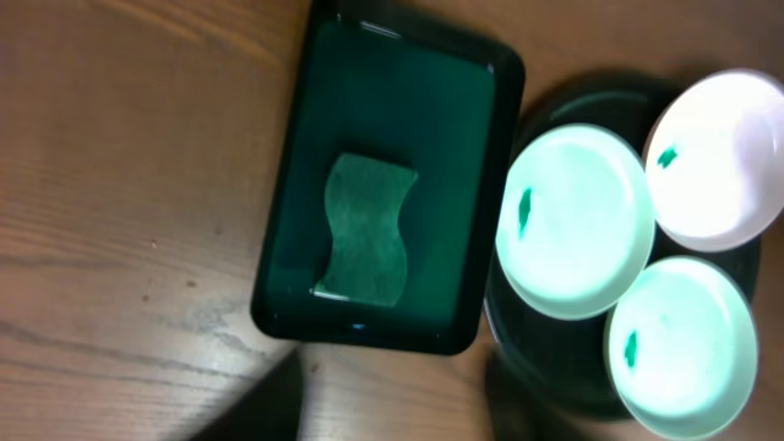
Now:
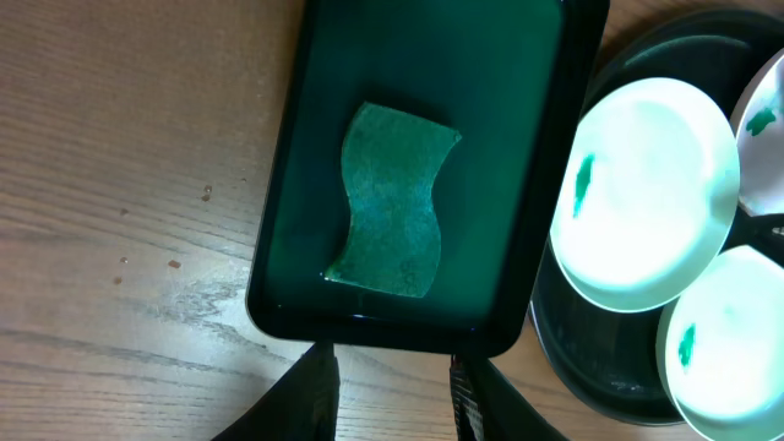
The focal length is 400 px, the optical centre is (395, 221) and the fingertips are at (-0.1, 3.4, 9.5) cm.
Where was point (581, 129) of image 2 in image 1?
[515, 167]
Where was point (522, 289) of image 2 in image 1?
[475, 298]
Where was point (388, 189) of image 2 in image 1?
[362, 219]
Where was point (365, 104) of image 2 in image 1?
[342, 153]
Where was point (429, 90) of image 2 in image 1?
[393, 141]
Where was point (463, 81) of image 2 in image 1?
[419, 133]
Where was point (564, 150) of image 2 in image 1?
[500, 183]
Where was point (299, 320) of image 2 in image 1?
[293, 324]
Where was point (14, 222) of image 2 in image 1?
[68, 252]
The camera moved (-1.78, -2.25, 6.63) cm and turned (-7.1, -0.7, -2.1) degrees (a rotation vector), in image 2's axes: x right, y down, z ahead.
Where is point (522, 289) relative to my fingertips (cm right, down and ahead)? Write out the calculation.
Match in image 1: (475, 298)
Lens distortion: small
With the camera's turn undone = (475, 298) rotated by (7.1, 0.7, 2.1) degrees = (477, 251)
Disparity in x = 477 - 522 = -45 px
Pixels from centre = 477 - 395 = 82 px
Depth = (focal length · move right - pixels from centre · move ahead) / disparity = (400 · (-1.78) - 82 · 6.63) / (-45) = (-712 - 543.66) / (-45) = -1255.66 / (-45) = 27.9 cm
Right of the camera = (x - centre x) · depth / focal length = (522 - 395) · 27.9 / 400 = 8.9 cm
Down from the camera = (y - centre y) · depth / focal length = (289 - 221) · 27.9 / 400 = 4.7 cm
From the fingertips = (right, down, depth) - fingertips = (8.9, 4.7, 27.9) - (-0.1, 3.4, 9.5) = (9.0, 1.3, 18.4) cm
Would the fingertips close on that exact spot? no
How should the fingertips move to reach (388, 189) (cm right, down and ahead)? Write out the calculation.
Match in image 1: (362, 219)
Lens distortion: small
With the camera's turn undone = (362, 219) rotated by (7.1, 0.7, 2.1) degrees = (368, 168)
Disparity in y = 168 - 189 = -21 px
Pixels from centre = 168 - 221 = -53 px
Depth = (focal length · move down - pixels from centre · move ahead) / disparity = (400 · (-2.25) - (-53) · 6.63) / (-21) = (-900 - (-351.39)) / (-21) = -548.61 / (-21) = 26.1 cm
Right of the camera = (x - centre x) · depth / focal length = (388 - 395) · 26.1 / 400 = -0.5 cm
Down from the camera = (y - centre y) · depth / focal length = (189 - 221) · 26.1 / 400 = -2.1 cm
From the fingertips = (right, down, depth) - fingertips = (-0.5, -2.1, 26.1) - (-0.1, 3.4, 9.5) = (-0.4, -5.5, 16.6) cm
Would the fingertips close on that exact spot? no
